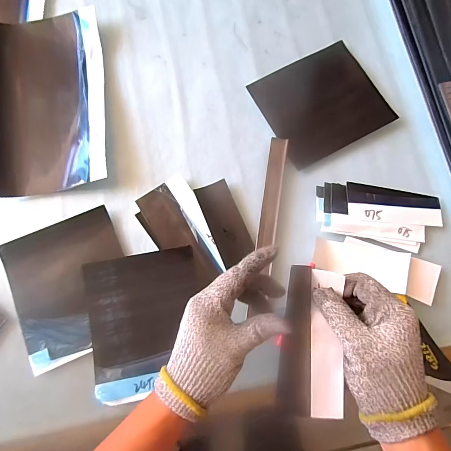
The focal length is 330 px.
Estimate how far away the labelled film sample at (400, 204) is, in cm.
50.3
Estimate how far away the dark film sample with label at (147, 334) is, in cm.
47.4
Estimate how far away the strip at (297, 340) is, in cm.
30.4
